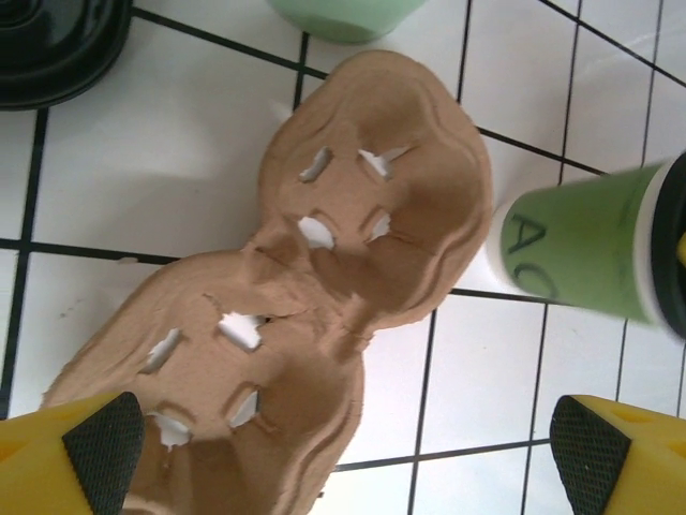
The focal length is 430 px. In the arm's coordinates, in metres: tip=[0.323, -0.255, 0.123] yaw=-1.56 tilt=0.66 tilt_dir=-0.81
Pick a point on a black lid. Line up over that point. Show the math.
Black lid: pixel (670, 208)
Spot straight below the gripper: (224, 329)
Offset right in the picture ≈ 0.147 m
Offset up in the picture ≈ 0.051 m
Picture right, in the arm's axes = (cos(yaw), sin(yaw)) = (cos(-1.56), sin(-1.56)) = (0.011, -1.000)
Picture up, in the arm's axes = (-sin(yaw), cos(yaw)) = (1.000, 0.011)
Move = offset right × picture right + offset up × picture up = 0.147 × (0.011, -1.000) + 0.051 × (1.000, 0.011) = (0.053, -0.146) m
New position = tip + move = (0.323, -0.255) + (0.053, -0.146) = (0.376, -0.401) m
Length of the move = √(0.053² + (-0.146)²) = 0.155 m
Lined up before moving (within 0.02 m)? 0.155 ≥ 0.02, so no
